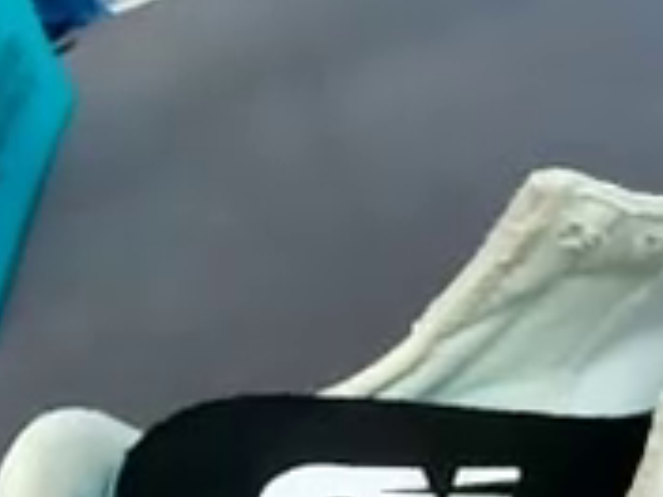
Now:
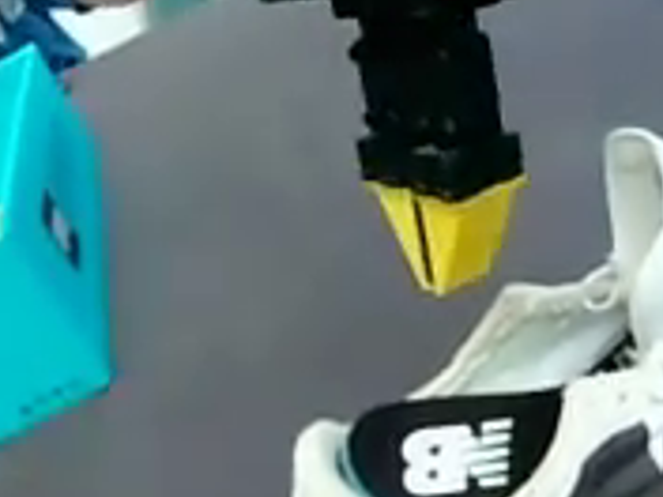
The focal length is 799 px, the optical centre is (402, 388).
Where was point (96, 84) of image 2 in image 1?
[102, 40]
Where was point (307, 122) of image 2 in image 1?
[318, 74]
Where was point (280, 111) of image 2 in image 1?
[290, 63]
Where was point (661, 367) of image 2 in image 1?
out of view
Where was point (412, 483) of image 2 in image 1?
out of view
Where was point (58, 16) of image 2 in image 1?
out of view
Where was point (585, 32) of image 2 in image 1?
out of view
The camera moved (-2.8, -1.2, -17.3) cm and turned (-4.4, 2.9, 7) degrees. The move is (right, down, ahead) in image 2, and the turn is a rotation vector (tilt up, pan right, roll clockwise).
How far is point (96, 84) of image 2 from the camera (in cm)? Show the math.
In image 1: (102, 40)
Lens distortion: too large to triangulate
Depth by eye: about 88.2 cm
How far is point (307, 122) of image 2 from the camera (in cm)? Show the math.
In image 1: (318, 74)
Lens distortion: too large to triangulate
Depth by eye: about 66.9 cm
